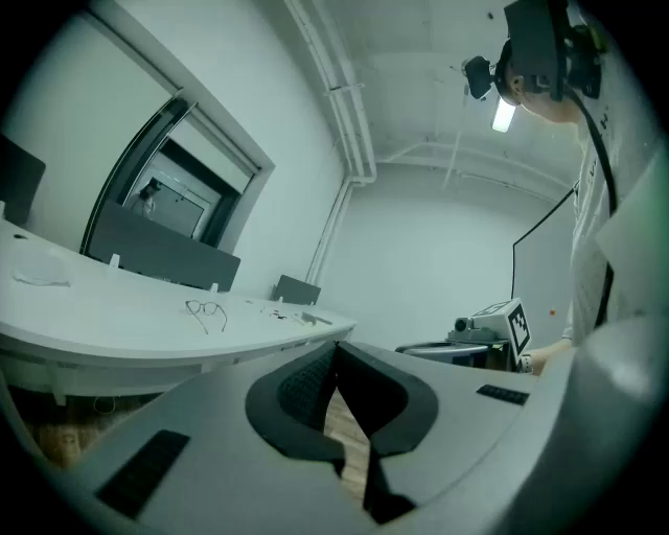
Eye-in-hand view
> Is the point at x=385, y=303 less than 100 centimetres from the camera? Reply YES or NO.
NO
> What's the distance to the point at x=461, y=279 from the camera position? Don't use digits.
One hundred sixty-three centimetres
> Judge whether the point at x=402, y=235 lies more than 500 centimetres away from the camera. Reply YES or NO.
NO
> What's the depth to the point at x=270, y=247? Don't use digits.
One hundred thirty-two centimetres
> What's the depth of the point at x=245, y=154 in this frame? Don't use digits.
One hundred two centimetres
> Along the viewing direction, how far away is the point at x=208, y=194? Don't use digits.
One hundred eleven centimetres
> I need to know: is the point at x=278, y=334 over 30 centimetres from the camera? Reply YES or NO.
YES
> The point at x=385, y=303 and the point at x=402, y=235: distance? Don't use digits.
Ninety-four centimetres
